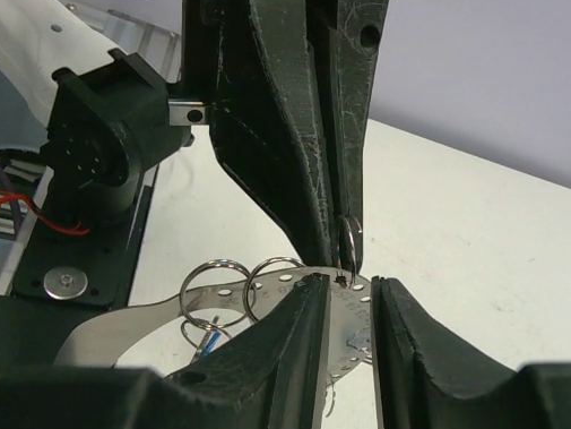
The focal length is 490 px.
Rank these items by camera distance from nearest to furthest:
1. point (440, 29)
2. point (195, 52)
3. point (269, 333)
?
point (269, 333)
point (195, 52)
point (440, 29)

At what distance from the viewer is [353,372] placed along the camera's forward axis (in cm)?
44.9

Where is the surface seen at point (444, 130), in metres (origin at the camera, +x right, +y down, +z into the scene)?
(0.253, -0.133, 0.756)

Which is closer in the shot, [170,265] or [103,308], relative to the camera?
[103,308]

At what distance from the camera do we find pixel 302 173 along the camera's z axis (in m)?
0.155

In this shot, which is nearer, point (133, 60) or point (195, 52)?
point (195, 52)

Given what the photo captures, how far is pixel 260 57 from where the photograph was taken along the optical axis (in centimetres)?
15.4

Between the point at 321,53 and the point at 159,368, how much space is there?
0.309 m

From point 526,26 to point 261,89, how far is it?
0.591m

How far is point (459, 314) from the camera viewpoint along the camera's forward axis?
544 millimetres

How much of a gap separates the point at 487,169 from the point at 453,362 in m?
0.753

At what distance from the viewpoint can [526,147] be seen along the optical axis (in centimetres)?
77.8

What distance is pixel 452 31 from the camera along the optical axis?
0.623 metres

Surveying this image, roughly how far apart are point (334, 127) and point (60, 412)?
0.134 metres

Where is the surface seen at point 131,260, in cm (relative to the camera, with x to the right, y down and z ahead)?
(-13.0, 4.0, 44.4)

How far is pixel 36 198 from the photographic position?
0.447 m

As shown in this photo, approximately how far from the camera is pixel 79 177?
14.85 inches

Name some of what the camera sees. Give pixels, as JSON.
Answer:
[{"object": "flat perforated strip", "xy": [149, 328]}]
